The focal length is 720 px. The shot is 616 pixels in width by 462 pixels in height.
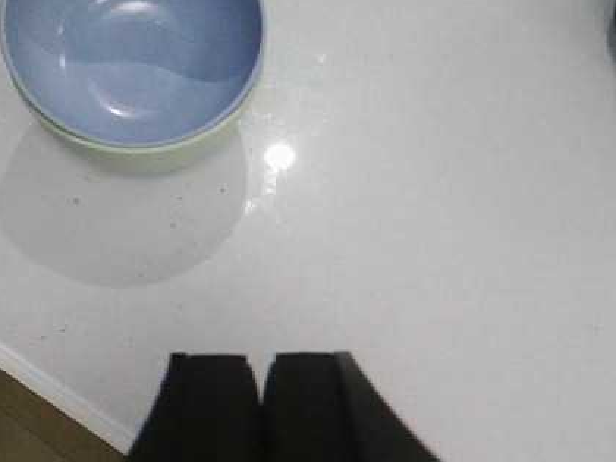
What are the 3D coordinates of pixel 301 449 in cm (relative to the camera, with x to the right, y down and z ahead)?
(-0.1, 2.8, 9.3)

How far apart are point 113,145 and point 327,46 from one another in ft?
0.595

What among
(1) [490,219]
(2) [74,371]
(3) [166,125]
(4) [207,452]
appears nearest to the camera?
(4) [207,452]

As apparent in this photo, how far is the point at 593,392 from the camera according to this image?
0.391m

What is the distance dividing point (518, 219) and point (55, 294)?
0.264m

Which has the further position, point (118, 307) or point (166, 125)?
point (166, 125)

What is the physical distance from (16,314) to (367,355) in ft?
0.601

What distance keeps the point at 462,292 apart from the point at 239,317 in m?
0.123

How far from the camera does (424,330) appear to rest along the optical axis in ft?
1.290

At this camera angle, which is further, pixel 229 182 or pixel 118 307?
pixel 229 182

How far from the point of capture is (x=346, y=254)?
0.406m

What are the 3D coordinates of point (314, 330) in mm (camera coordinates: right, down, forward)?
(3, 53, 384)

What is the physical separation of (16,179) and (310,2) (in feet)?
0.742

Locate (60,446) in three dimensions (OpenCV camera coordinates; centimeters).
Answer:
(-35.5, 31.0, 102.6)

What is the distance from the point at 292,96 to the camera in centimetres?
45.0

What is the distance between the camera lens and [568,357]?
0.398 metres

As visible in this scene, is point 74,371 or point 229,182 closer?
point 74,371

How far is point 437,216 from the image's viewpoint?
16.74 inches

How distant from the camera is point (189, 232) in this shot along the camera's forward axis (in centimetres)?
39.9

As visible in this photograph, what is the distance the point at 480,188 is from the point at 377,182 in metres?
0.061

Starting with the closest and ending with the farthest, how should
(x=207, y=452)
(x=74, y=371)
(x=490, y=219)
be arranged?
(x=207, y=452) < (x=74, y=371) < (x=490, y=219)

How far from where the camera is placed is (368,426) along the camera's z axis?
95 mm

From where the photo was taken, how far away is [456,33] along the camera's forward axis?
49.1 centimetres
